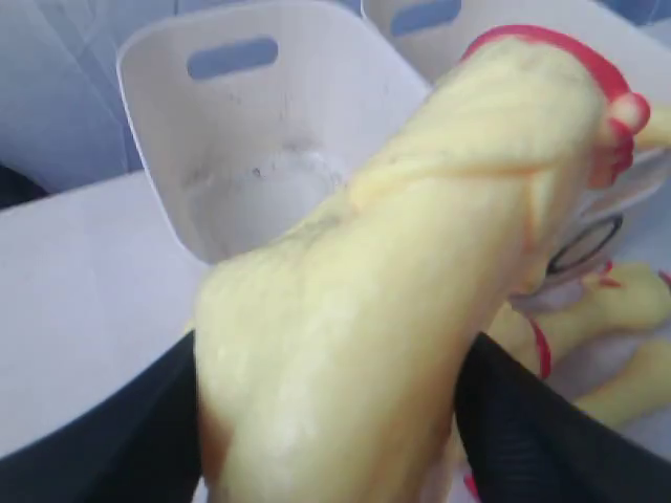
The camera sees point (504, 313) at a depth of 12.6 inches.
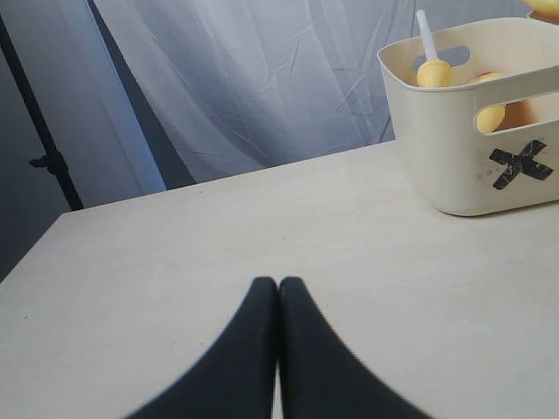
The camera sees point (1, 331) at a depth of 19.8 inches.
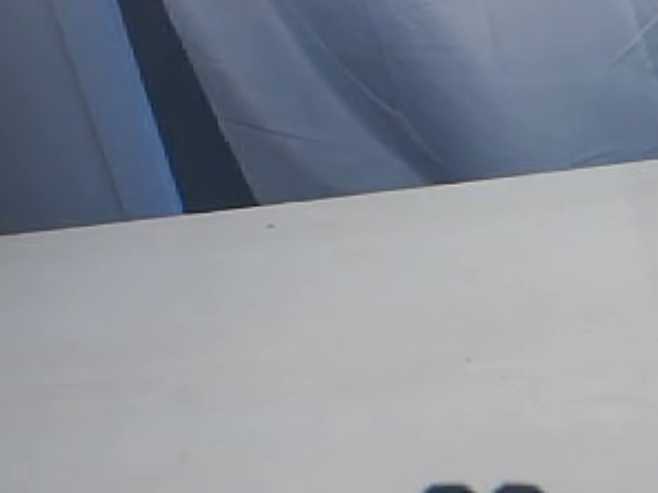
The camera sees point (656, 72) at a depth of 31.5 inches.
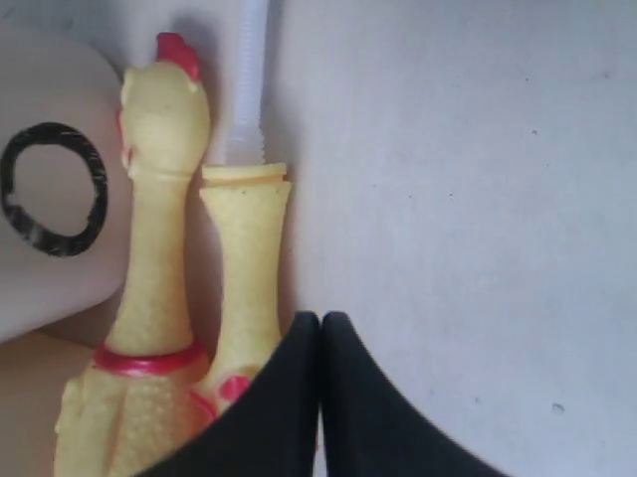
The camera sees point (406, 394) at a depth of 8.6 inches.
